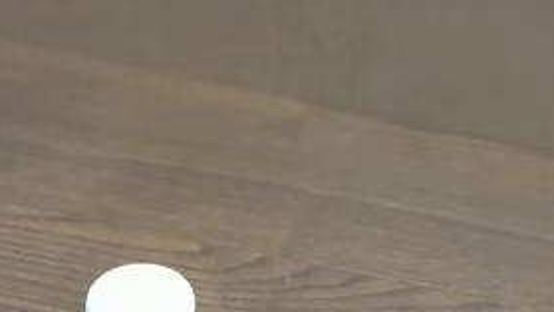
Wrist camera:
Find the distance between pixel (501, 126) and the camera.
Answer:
About 59.0 centimeters.
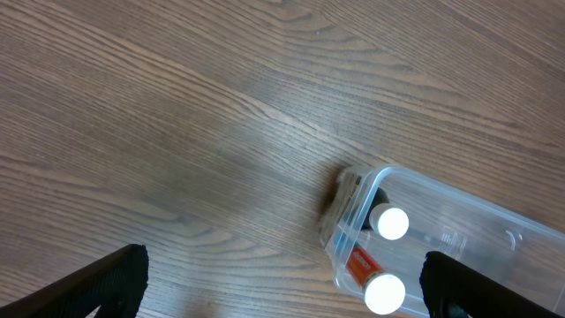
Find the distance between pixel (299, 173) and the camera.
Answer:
About 35.5 centimeters.
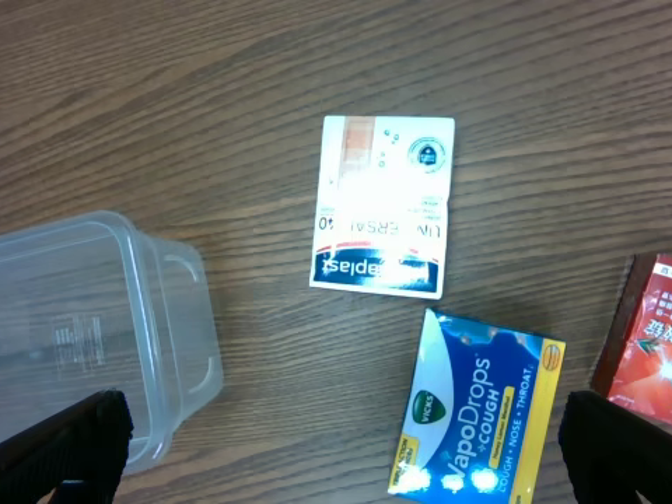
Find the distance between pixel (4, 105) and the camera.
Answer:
About 37.0 centimeters.
